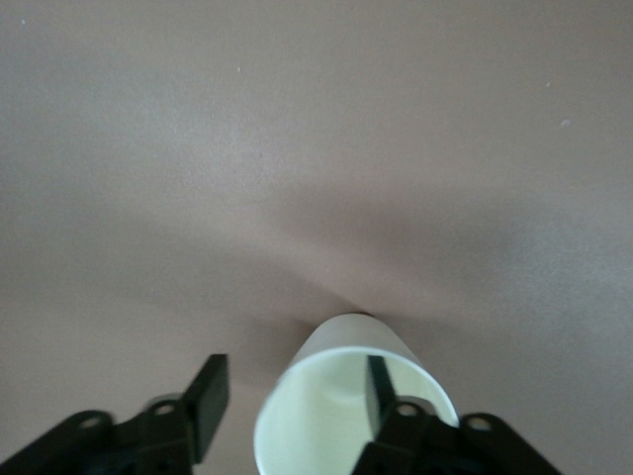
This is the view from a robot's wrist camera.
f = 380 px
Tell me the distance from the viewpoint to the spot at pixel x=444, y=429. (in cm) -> 11.2
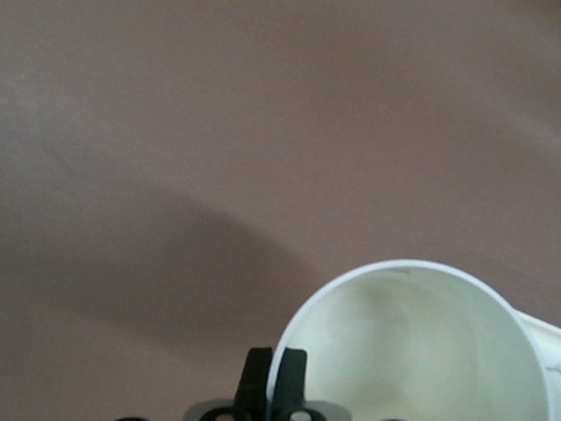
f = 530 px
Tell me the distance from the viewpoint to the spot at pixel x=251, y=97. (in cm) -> 30.0
